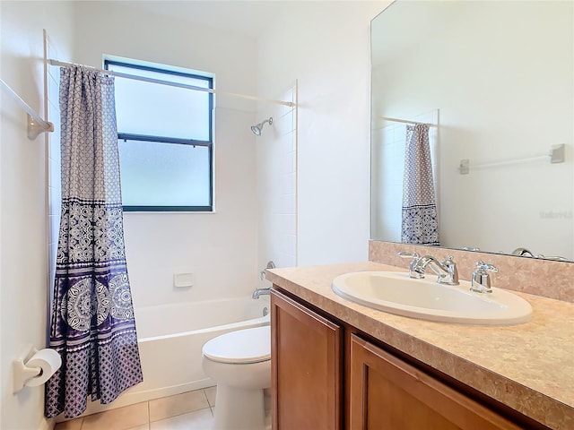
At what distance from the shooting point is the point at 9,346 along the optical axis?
1.12 metres

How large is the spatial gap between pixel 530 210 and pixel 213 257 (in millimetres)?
2254

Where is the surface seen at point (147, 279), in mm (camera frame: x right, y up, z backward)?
(-1095, -511, -2463)

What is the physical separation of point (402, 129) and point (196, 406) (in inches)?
71.8

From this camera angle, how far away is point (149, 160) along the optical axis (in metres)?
2.54

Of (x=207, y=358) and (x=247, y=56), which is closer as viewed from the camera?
(x=207, y=358)

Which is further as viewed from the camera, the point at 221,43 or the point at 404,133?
the point at 221,43

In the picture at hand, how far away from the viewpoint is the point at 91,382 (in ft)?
5.33

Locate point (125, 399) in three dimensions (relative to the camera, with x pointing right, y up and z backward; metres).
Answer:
(-0.92, -1.05, -1.77)

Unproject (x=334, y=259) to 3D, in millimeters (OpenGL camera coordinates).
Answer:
(264, -249, -1762)

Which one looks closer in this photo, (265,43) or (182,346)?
(182,346)

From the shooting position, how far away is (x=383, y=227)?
4.68 feet

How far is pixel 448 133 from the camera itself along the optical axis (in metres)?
1.17

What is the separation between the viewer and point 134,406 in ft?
5.83

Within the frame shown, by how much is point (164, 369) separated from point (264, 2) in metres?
2.58

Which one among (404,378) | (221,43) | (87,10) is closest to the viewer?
(404,378)

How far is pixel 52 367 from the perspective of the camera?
1287mm

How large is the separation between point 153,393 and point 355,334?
5.30ft

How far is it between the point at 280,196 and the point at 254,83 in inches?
45.9

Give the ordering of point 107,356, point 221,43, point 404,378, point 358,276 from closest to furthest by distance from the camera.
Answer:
point 404,378 → point 358,276 → point 107,356 → point 221,43

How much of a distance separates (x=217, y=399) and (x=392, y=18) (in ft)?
6.40

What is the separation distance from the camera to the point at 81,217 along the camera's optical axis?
1615 millimetres

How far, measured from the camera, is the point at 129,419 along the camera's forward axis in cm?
167
